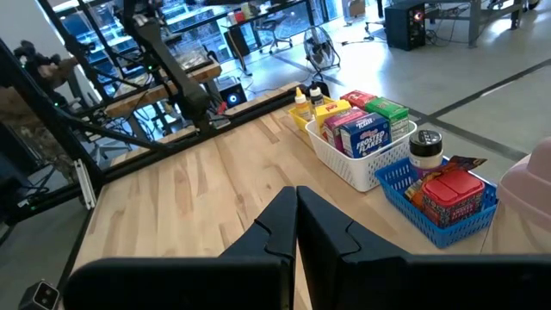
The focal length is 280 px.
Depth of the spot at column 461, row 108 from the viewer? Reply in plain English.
Looking through the camera, the spot at column 461, row 108 is about 2092 millimeters away.
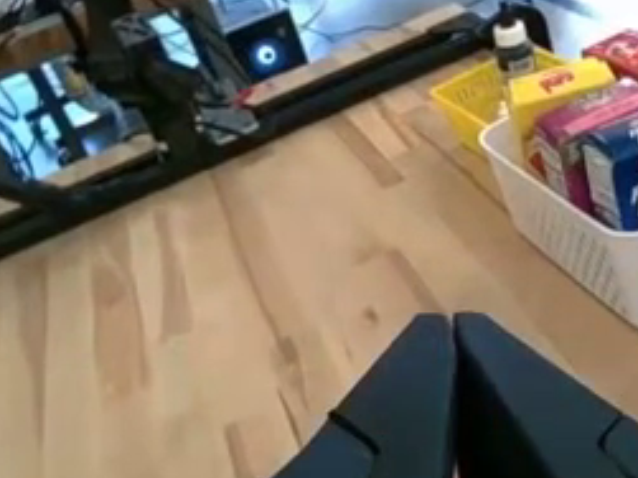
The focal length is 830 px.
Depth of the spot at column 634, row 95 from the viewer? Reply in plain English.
Looking through the camera, the spot at column 634, row 95 is about 495 millimeters away.
